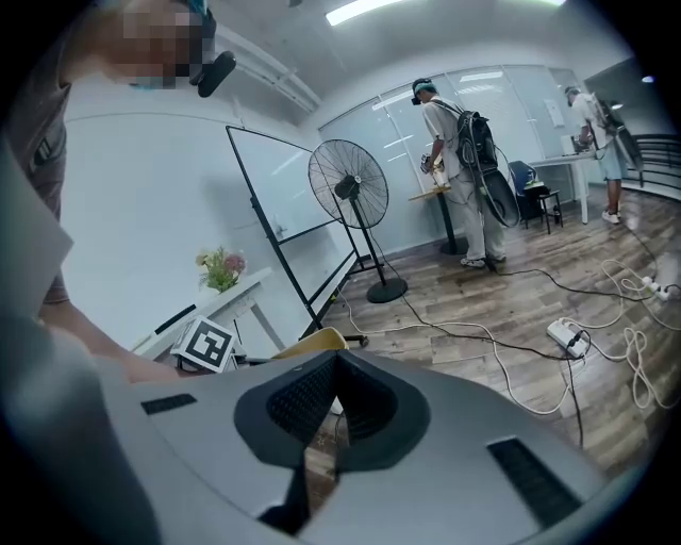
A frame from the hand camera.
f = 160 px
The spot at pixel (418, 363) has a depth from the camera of 73.6 cm.
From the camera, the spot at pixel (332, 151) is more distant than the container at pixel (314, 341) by 81.9 cm.
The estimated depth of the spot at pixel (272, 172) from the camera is 104.9 cm.
